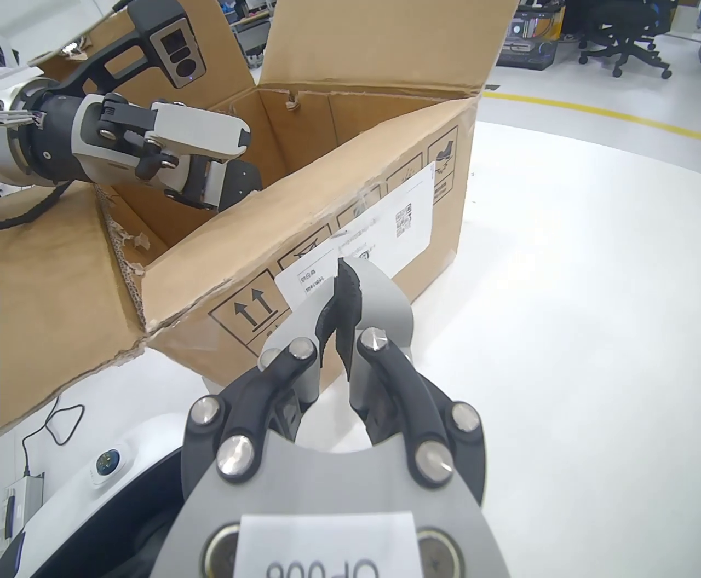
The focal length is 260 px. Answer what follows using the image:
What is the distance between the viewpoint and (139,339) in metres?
0.104

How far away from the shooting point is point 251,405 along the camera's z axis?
6.7cm

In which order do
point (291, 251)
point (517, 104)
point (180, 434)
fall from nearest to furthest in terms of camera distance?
1. point (291, 251)
2. point (180, 434)
3. point (517, 104)

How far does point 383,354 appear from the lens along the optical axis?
0.254 ft

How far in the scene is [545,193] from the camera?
31.1 centimetres

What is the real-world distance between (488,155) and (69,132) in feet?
1.540

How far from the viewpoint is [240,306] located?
0.124 m

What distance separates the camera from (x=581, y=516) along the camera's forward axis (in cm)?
14.4

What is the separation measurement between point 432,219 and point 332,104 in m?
0.166

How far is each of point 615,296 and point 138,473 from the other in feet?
2.503

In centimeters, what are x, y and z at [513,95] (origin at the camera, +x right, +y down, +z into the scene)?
(124.9, -132.7, 173.0)

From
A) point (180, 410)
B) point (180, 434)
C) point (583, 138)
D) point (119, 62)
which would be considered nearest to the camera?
point (119, 62)

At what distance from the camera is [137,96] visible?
260mm

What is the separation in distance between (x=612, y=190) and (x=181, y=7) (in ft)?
1.527

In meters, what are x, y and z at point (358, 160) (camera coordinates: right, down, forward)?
(0.013, -0.076, 0.161)

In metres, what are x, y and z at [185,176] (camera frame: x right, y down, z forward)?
(-0.126, -0.088, 0.214)

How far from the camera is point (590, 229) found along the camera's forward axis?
0.265 m

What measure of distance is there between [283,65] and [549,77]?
259.4cm

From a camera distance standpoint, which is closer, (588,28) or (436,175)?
(436,175)

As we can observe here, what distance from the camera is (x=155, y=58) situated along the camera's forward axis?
185 mm

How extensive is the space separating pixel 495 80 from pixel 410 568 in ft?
9.165

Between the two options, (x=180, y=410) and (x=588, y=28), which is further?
(x=588, y=28)

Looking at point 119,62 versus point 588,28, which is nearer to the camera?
point 119,62
